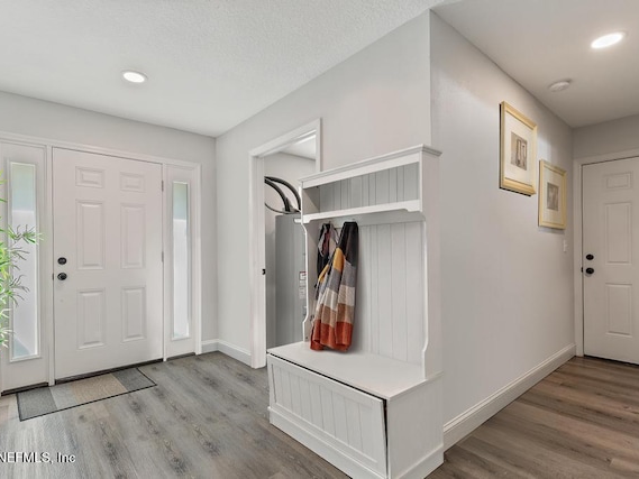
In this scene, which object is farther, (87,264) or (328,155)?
(87,264)

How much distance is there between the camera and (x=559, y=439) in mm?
2165

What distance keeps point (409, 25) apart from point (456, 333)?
5.80ft

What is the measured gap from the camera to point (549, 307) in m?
3.25

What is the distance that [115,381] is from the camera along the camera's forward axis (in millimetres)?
3047

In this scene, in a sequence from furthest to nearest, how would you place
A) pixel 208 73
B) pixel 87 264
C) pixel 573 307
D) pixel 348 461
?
pixel 573 307
pixel 87 264
pixel 208 73
pixel 348 461

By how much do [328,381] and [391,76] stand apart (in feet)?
5.78

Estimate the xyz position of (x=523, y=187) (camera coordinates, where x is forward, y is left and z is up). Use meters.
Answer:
(2.78, -1.54, 0.39)

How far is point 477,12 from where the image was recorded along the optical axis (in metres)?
1.98

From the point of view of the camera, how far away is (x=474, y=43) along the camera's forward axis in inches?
89.6

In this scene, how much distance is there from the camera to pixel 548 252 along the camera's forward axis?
10.6 feet

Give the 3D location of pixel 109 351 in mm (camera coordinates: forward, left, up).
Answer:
(3301, 1959, -1046)

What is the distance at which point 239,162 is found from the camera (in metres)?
3.64

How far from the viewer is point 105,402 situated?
2.64 metres

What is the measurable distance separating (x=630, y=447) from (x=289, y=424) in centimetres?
195

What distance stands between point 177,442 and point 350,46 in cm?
264

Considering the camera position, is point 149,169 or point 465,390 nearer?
point 465,390

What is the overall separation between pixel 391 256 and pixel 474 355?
82 cm

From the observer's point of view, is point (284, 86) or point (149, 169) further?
point (149, 169)

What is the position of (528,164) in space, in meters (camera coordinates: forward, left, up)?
(2.88, -1.63, 0.59)

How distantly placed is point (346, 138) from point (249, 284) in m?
1.73

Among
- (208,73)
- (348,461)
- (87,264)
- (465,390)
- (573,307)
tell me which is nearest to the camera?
(348,461)

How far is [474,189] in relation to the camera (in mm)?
2271
